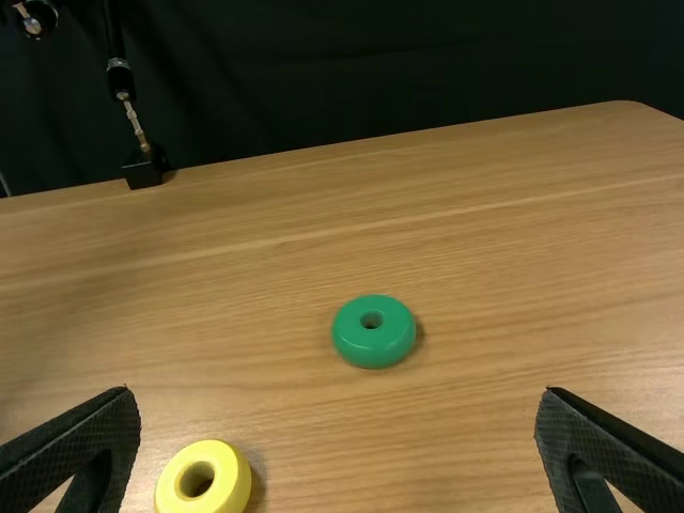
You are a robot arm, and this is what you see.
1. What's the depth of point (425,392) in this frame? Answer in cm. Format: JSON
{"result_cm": 25.7}
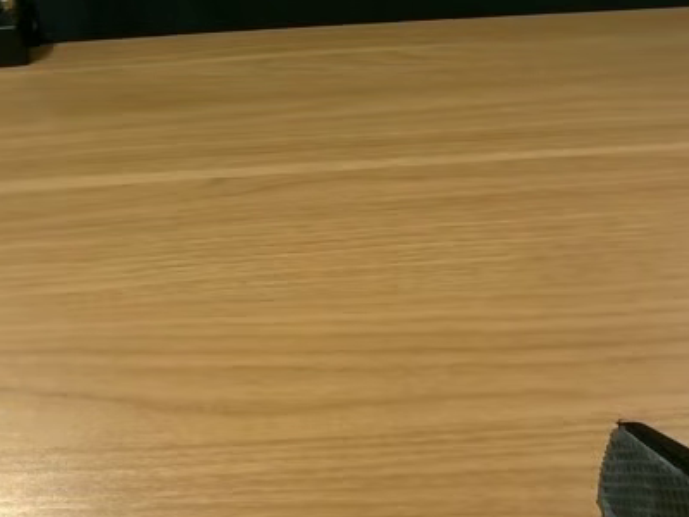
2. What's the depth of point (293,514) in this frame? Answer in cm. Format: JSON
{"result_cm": 24.2}
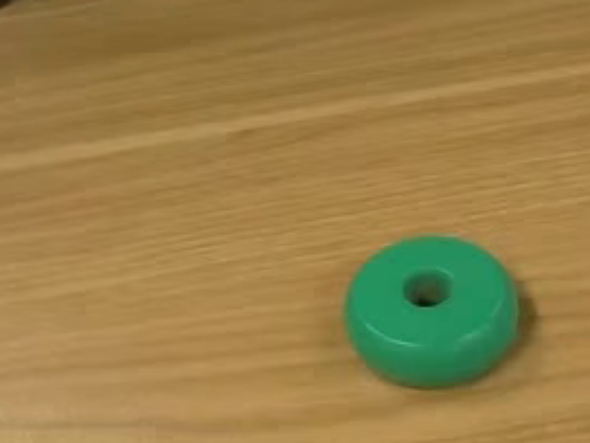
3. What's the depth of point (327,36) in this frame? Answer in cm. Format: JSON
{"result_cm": 47.2}
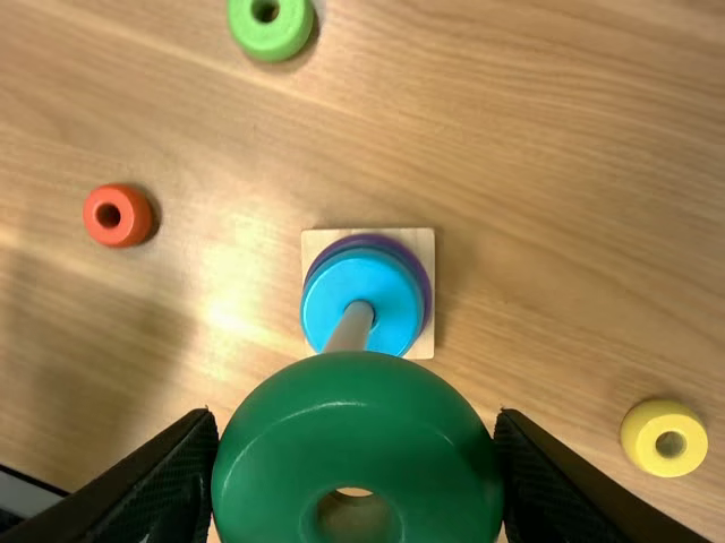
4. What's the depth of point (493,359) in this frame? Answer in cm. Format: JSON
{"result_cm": 29.7}
